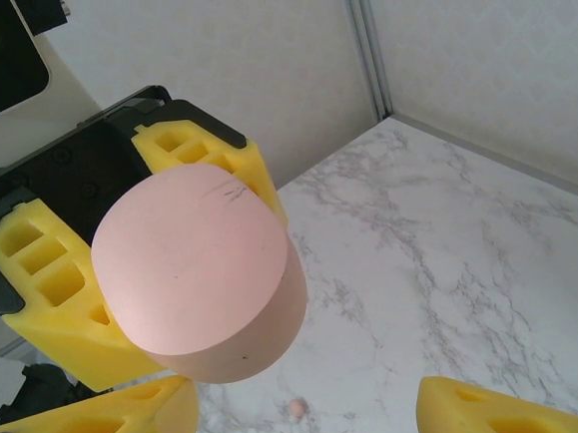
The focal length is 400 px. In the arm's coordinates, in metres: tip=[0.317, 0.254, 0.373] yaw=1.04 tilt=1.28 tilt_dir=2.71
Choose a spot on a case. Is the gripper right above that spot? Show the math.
Case: at (201, 270)
Spot straight below the gripper: (307, 392)
Offset right in the image ≈ -0.012 m
Offset up in the image ≈ 0.012 m
Image right, in the arm's axes = (cos(yaw), sin(yaw)) = (cos(1.04), sin(1.04)) = (0.506, 0.862)
Image up, in the arm's axes = (-sin(yaw), cos(yaw)) = (-0.862, 0.506)
Move = offset right * image right + offset up * image up = -0.012 * (0.506, 0.862) + 0.012 * (-0.862, 0.506) = (-0.016, -0.004) m
New position = tip + move = (0.317, 0.254) + (-0.016, -0.004) = (0.301, 0.250) m
Distance to move = sqrt((-0.016)^2 + (-0.004)^2) = 0.016 m
Lined up (within 0.02 m)? 0.016 < 0.02, so yes
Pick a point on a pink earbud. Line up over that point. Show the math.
Pink earbud: at (298, 408)
Spot straight below the gripper: (307, 392)
Offset right in the image ≈ -0.131 m
Offset up in the image ≈ 0.161 m (measured in the arm's xy plane; from this camera angle, the point appears below the landing spot)
Image right, in the arm's axes = (cos(yaw), sin(yaw)) = (cos(1.04), sin(1.04)) = (0.506, 0.862)
Image up, in the arm's axes = (-sin(yaw), cos(yaw)) = (-0.862, 0.506)
Move = offset right * image right + offset up * image up = -0.131 * (0.506, 0.862) + 0.161 * (-0.862, 0.506) = (-0.205, -0.031) m
New position = tip + move = (0.317, 0.254) + (-0.205, -0.031) = (0.112, 0.223) m
Distance to move = sqrt((-0.205)^2 + (-0.031)^2) = 0.207 m
Lined up already (within 0.02 m)? 0.207 >= 0.02, so no
